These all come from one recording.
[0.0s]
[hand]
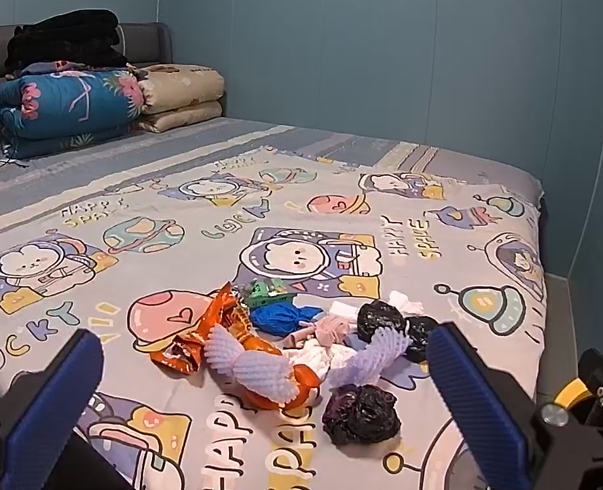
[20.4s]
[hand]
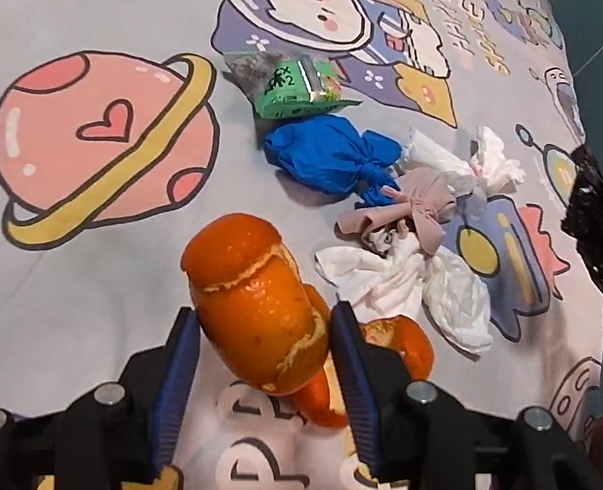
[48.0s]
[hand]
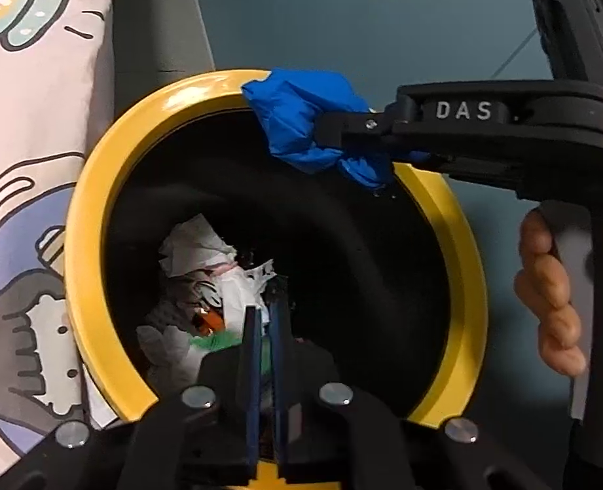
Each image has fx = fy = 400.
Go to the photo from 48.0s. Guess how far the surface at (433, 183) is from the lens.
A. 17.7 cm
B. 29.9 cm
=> B. 29.9 cm
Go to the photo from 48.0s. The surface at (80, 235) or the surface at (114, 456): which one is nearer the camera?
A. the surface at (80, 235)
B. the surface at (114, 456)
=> B. the surface at (114, 456)
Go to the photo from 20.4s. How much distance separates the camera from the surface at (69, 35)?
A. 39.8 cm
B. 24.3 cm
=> B. 24.3 cm
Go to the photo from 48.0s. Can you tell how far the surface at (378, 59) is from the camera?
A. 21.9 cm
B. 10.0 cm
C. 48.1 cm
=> C. 48.1 cm
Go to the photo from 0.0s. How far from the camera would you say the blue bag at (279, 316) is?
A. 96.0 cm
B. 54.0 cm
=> B. 54.0 cm
